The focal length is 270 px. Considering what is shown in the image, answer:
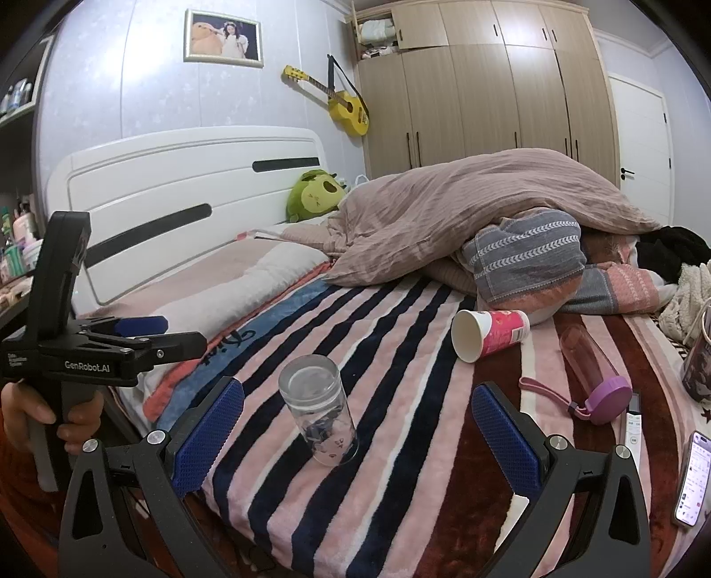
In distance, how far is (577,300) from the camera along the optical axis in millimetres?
457

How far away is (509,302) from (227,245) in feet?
3.232

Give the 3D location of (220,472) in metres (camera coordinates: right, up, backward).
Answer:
(-0.170, -0.217, -0.270)

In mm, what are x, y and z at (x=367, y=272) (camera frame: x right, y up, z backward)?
(34, 78, -699)

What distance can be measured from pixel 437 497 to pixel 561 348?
33.0 centimetres

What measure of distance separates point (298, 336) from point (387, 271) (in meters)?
0.283

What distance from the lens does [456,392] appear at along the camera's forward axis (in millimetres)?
346

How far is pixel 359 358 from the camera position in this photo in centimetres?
45.0

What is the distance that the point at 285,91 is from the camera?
1.234 meters

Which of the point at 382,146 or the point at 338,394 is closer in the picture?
the point at 338,394

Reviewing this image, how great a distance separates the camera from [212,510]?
9.14 inches

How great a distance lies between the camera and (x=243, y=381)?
422 millimetres

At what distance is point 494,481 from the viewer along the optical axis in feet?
0.704

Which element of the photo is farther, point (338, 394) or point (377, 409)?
point (377, 409)

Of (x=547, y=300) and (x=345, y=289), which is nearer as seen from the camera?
(x=547, y=300)

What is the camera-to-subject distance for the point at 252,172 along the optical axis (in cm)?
105.7

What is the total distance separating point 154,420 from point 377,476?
1.207 ft

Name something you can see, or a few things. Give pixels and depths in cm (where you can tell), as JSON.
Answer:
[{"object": "pink bottle", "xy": [591, 369]}, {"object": "paper cup", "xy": [489, 334], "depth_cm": 36.3}, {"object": "phone", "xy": [693, 480]}]
